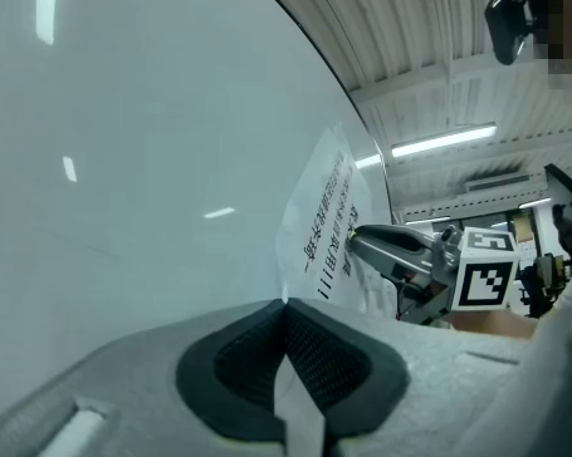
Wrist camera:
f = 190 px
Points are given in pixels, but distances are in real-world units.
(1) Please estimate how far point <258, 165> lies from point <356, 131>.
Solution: 0.364 metres.
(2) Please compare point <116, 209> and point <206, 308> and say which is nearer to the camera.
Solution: Point <116, 209>.
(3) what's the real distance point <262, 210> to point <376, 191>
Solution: 0.415 metres.
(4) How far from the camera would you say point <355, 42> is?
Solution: 1.047 metres.
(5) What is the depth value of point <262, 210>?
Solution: 0.132 metres.
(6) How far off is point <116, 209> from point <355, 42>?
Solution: 1.872 metres.
